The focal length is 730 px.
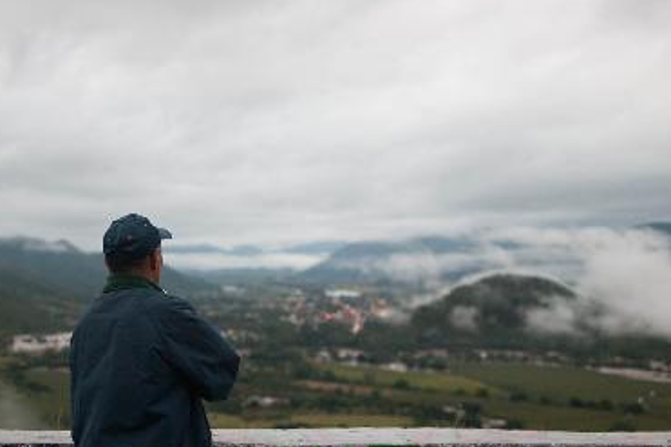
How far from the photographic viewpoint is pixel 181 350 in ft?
8.36

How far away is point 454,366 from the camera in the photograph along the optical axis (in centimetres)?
7512

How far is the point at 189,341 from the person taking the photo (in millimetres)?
2582

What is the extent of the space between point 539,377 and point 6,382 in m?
46.6

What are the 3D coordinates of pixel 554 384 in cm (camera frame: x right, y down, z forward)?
(1759, 1355, 6342)

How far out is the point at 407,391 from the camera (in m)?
56.8

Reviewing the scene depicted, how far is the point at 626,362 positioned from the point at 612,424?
125ft

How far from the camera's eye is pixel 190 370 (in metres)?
2.52

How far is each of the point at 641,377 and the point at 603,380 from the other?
4.25 metres

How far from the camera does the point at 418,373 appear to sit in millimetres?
67370

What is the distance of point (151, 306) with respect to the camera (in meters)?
2.60

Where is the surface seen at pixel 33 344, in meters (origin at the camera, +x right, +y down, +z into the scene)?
(-28.57, 11.54, 65.08)

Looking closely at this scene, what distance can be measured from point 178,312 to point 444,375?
6659 centimetres

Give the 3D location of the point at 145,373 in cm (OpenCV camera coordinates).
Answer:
(-67, 53, 249)

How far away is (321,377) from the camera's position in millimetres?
60751

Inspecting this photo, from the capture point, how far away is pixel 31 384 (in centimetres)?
3967

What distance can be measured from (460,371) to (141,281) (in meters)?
70.4
